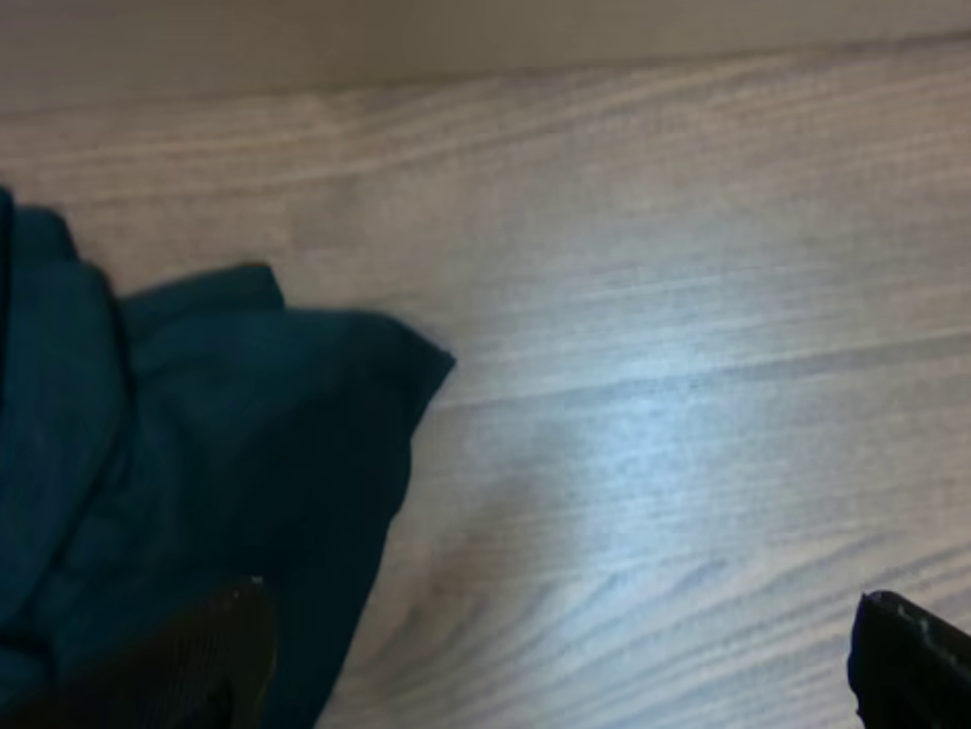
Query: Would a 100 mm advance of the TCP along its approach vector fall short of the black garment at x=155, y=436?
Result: yes
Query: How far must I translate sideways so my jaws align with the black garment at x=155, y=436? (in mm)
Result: left 181
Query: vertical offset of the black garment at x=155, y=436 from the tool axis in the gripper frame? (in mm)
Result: down 82
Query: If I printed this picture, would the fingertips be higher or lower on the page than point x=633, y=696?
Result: higher
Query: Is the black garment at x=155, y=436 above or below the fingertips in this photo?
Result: above
